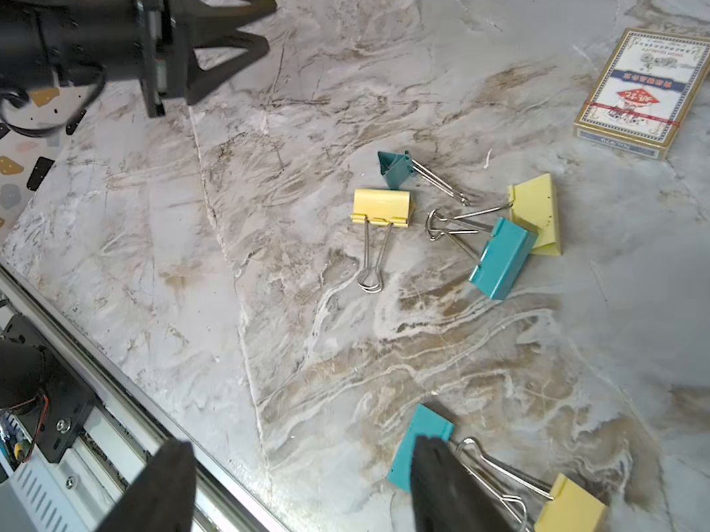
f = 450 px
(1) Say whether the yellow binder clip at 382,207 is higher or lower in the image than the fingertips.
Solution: Higher.
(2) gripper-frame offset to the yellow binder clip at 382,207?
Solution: Right by 63 mm; down by 82 mm; forward by 277 mm.
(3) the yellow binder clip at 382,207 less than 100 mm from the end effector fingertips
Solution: No.
